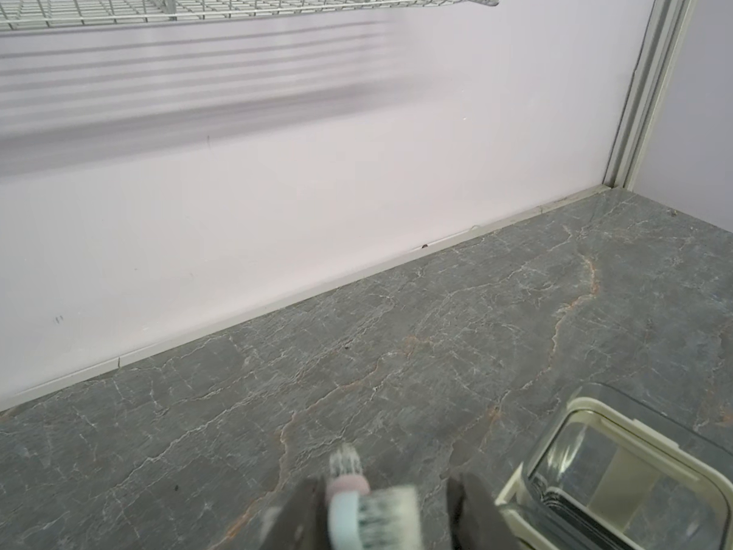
Question: How far are the tips of the gripper jaws from the toothbrush at (376,532)?
Answer: Around 1.6cm.

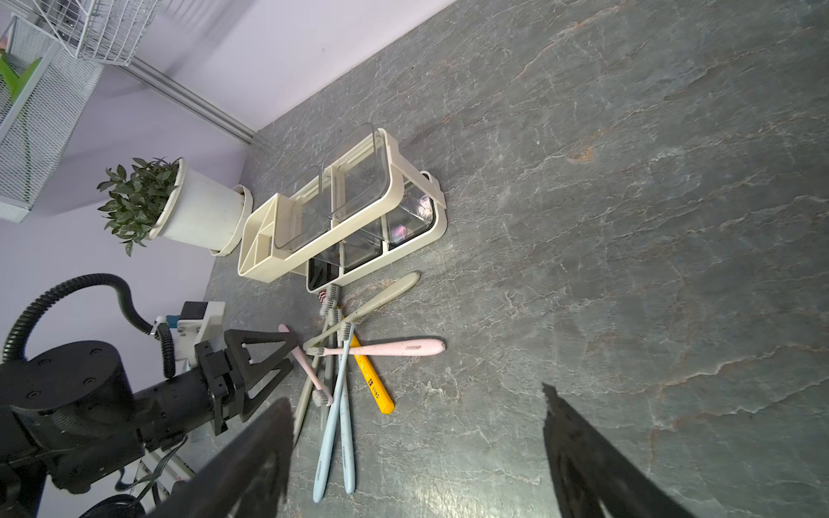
Question: How far are the tips of the gripper jaws from the pink toothbrush at (306,369)?
Answer: Around 32.5cm.

